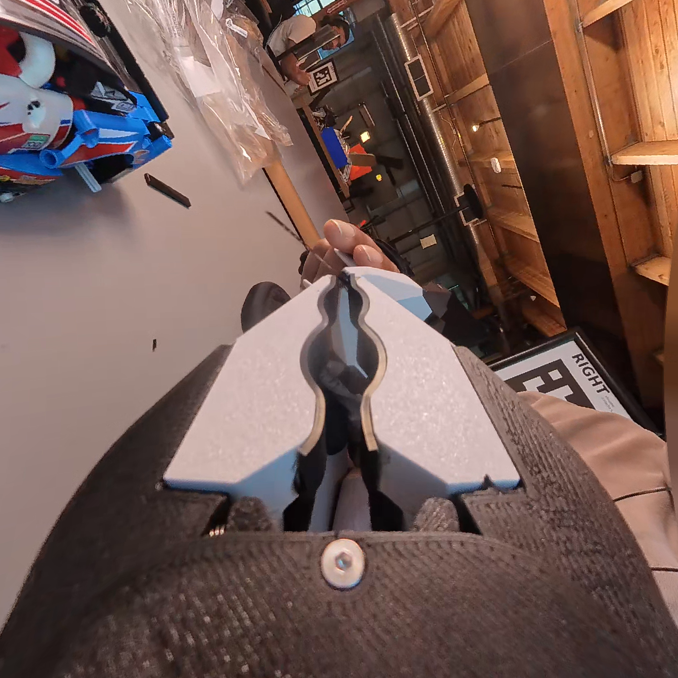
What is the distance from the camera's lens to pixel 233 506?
0.206ft

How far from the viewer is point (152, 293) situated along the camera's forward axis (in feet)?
0.734

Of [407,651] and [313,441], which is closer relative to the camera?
[407,651]

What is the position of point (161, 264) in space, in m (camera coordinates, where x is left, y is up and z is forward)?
(0.118, 0.051, 0.244)

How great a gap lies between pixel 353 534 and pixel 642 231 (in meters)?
5.010

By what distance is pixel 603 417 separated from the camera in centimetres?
37.7

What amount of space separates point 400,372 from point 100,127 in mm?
175

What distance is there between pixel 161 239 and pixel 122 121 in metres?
0.089

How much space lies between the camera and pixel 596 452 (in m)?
0.332

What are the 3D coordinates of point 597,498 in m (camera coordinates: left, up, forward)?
(-0.044, -0.027, 0.063)

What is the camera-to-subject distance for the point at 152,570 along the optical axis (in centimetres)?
5.2

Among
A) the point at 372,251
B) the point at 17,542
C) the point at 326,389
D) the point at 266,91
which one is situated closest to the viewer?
the point at 17,542

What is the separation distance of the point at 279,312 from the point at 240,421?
0.131ft

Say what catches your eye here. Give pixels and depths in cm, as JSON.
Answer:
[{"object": "partly built lego race car", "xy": [26, 102], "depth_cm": 12.6}, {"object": "grey table", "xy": [50, 348], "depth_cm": 15.2}]

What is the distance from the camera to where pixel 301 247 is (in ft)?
2.124

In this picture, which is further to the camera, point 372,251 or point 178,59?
point 178,59

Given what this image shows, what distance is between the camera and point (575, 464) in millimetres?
69

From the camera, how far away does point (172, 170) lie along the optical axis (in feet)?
1.024
